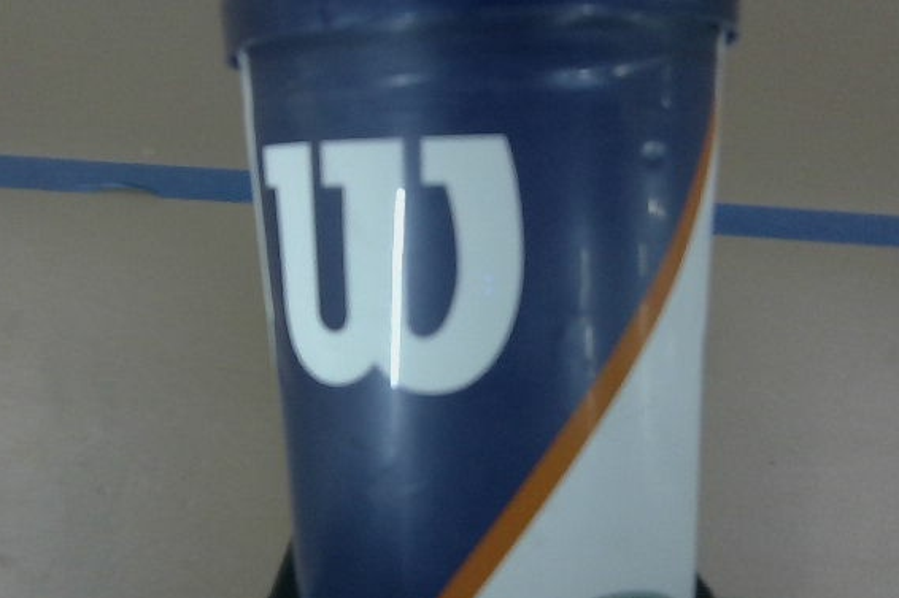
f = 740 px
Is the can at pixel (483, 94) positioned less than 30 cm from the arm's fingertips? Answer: yes
